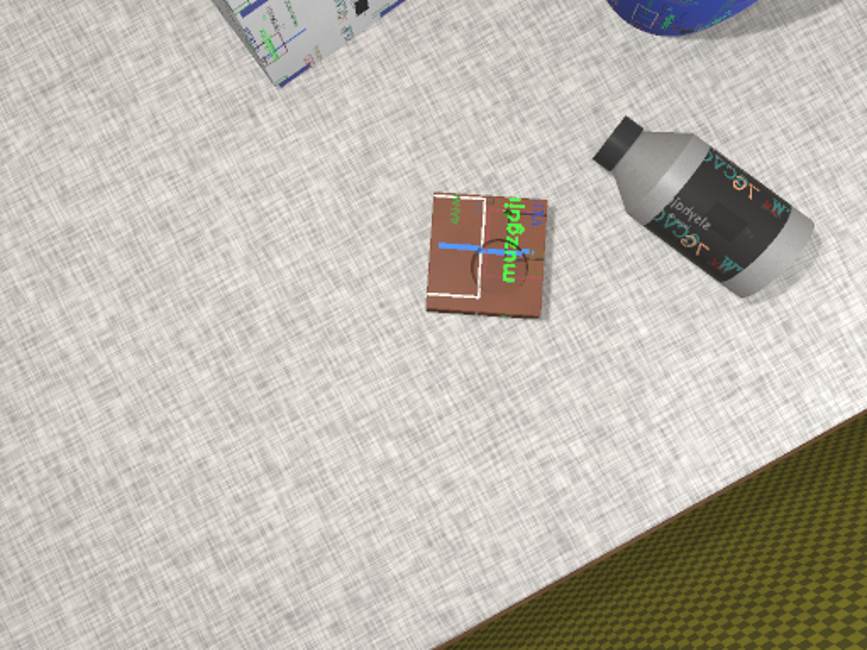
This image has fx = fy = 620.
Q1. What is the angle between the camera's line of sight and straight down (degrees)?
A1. 4°

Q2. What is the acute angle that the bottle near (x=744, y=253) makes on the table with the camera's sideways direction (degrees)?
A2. 38°

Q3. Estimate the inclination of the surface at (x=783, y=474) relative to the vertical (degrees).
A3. 0°

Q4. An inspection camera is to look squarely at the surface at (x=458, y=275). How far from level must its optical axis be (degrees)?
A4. 90°

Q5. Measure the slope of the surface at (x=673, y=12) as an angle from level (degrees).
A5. 79°

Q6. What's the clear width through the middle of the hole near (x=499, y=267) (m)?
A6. 0.034 metres

